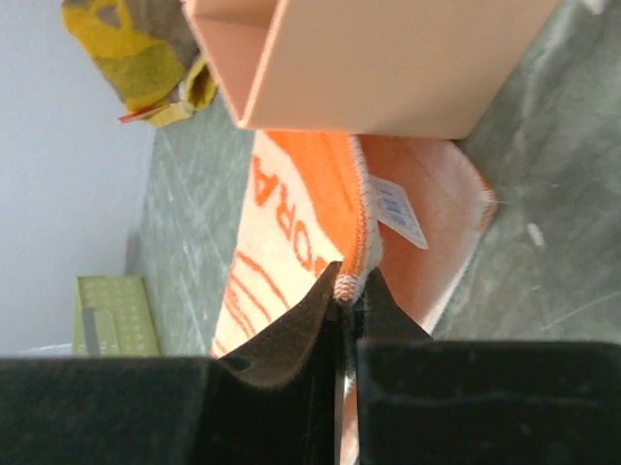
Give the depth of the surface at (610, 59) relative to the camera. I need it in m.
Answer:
0.127 meters.
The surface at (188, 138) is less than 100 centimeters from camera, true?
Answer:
Yes.
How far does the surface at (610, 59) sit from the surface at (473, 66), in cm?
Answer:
4.0 centimeters.
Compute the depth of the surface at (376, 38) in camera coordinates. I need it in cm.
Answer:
12.8 centimeters.
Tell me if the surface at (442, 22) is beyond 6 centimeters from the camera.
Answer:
Yes.
